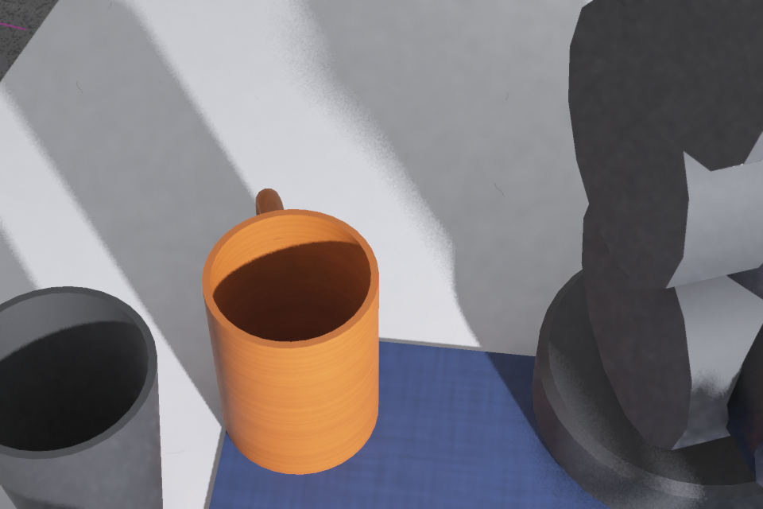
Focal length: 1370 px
the mug at column 292, row 301 depth from viewpoint ... 0.58 m
the mug at column 292, row 301 breadth ... 0.06 m
